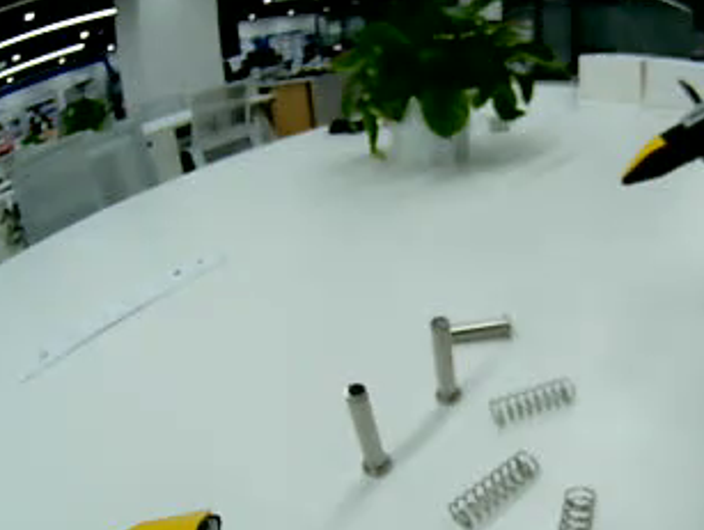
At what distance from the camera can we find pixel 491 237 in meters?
0.516

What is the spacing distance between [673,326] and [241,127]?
3.134 meters

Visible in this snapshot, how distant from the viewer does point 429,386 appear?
0.319 metres

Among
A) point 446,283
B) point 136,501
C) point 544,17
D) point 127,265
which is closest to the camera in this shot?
point 136,501

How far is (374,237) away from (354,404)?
34.6 cm

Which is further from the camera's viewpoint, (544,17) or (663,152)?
(544,17)

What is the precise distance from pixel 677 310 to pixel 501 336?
0.153m

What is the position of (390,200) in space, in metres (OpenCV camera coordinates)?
(0.054, -0.090, 0.683)

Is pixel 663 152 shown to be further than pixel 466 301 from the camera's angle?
No

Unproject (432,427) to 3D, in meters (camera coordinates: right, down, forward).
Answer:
(0.046, 0.100, 0.284)

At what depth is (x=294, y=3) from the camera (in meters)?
5.857

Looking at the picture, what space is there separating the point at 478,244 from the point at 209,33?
573.0 cm

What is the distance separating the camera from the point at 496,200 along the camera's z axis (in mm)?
617

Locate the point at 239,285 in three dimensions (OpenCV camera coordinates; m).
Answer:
(-0.123, 0.021, 0.520)

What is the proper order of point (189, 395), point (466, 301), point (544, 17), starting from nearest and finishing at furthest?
point (189, 395) → point (466, 301) → point (544, 17)

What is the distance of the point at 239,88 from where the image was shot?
300.7 centimetres

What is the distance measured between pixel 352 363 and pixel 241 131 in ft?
9.903

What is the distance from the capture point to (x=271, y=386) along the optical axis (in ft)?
1.159

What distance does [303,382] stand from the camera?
0.350 meters

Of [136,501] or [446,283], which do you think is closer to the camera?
[136,501]

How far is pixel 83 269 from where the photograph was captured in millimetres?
686

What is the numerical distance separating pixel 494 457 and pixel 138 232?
2.374 feet

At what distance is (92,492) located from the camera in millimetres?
280
